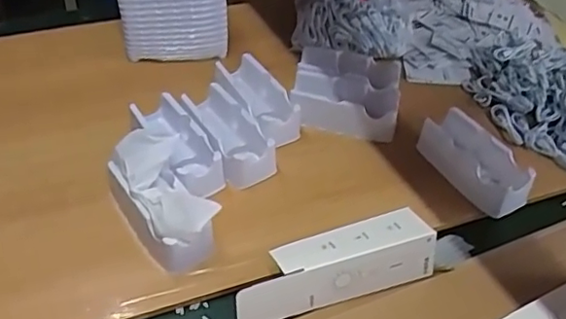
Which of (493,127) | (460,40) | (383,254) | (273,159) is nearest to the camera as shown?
(383,254)

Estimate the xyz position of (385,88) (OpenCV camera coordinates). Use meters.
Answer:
(0.158, -0.108, 0.919)

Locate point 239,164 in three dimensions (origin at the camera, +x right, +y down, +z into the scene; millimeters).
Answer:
(-58, 7, 799)

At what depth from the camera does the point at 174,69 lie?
99.9 centimetres

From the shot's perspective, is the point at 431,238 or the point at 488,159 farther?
the point at 488,159

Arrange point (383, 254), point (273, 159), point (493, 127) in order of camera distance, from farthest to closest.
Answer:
point (493, 127), point (273, 159), point (383, 254)

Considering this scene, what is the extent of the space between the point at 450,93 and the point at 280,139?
32.8 centimetres

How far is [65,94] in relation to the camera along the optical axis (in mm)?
861

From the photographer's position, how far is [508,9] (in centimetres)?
120.2

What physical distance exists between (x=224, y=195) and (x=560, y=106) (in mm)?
542

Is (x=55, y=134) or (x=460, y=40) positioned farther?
(x=460, y=40)

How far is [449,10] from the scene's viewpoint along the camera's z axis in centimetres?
119.0

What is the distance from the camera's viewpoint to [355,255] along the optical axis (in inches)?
26.12

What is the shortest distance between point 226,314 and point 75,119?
1.220ft

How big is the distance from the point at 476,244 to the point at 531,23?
0.590 meters

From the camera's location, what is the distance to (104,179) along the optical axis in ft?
2.558

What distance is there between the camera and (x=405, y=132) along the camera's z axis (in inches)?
36.43

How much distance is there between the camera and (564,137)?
90.6 centimetres

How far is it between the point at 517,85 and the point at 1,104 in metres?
0.797

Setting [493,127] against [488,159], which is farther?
[493,127]

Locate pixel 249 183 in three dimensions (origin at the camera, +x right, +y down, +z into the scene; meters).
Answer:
(-0.046, 0.032, 0.814)

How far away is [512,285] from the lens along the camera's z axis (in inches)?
28.13

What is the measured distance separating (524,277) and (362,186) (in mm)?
237
